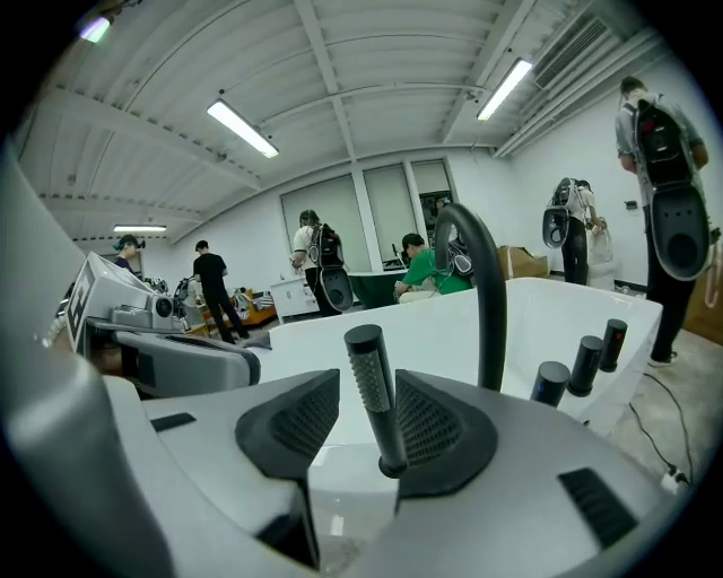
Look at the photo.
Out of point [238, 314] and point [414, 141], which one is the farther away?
point [238, 314]
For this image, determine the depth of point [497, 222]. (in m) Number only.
2.83
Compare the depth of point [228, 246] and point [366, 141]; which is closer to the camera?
point [366, 141]
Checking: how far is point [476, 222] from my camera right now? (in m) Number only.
0.14
